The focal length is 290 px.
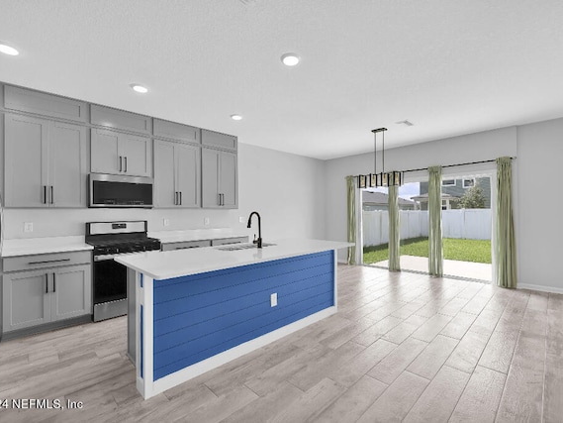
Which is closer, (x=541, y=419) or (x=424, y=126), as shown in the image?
(x=541, y=419)

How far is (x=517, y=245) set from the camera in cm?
483

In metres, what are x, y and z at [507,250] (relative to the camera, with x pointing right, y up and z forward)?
(3.74, -0.64, 4.79)

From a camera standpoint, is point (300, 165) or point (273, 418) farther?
point (300, 165)

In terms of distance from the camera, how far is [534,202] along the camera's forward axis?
4.67m

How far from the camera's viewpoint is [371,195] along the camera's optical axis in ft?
26.5

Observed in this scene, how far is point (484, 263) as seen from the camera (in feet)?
20.6

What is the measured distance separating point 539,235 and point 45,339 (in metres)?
6.84

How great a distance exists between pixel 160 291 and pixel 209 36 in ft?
6.69

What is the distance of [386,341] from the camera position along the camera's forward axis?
291cm

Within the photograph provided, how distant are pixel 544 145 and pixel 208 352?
568cm

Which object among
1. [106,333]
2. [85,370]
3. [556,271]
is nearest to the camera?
[85,370]

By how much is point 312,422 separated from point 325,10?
2.75 meters

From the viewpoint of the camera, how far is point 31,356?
8.87 ft

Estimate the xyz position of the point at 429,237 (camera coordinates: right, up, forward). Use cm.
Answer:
(289, -50, 565)

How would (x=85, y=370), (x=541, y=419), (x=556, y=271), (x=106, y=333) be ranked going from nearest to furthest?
(x=541, y=419)
(x=85, y=370)
(x=106, y=333)
(x=556, y=271)

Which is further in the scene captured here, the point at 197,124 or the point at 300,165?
the point at 300,165

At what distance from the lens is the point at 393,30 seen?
2274 mm

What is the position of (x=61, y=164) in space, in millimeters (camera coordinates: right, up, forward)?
(-2647, 561, 3574)

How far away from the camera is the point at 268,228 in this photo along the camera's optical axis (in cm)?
645

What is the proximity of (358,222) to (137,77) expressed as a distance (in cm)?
550

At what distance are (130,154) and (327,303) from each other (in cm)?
335

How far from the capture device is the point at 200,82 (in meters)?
3.20
